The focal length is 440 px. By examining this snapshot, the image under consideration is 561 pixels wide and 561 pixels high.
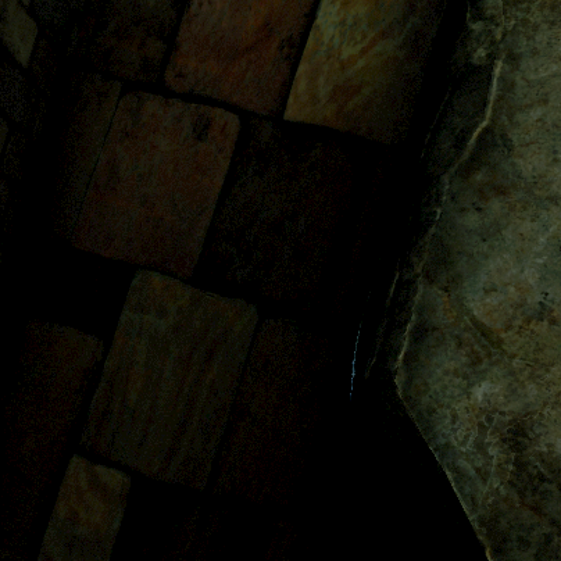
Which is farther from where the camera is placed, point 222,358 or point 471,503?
point 222,358

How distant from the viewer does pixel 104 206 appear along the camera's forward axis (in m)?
2.82

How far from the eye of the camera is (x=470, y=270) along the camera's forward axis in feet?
6.97

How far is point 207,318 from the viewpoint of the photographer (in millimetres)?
2657

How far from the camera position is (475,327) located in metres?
2.04

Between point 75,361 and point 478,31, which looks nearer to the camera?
point 478,31

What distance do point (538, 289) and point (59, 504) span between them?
9.11 ft

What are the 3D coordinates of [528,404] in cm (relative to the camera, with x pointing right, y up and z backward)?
(106, -55, -192)

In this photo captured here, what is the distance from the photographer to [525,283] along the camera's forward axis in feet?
6.73

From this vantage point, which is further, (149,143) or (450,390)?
(149,143)

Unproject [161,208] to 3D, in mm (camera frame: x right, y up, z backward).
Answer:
(-748, 420, -2813)

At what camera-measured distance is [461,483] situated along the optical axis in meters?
1.87

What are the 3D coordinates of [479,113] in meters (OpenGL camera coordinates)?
(0.93, 0.76, -2.27)

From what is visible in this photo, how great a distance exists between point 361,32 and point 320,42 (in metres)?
0.27

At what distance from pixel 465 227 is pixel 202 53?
2016 mm

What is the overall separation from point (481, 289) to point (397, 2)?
2.07 metres

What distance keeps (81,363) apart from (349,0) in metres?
2.84

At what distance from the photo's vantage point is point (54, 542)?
2.35 m

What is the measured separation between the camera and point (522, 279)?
81.0 inches

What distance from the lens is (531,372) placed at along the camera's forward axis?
195 centimetres

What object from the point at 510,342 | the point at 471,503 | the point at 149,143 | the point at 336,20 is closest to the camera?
the point at 471,503

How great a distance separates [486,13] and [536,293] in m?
1.44

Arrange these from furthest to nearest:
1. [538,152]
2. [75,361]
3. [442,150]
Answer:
[75,361] > [442,150] > [538,152]
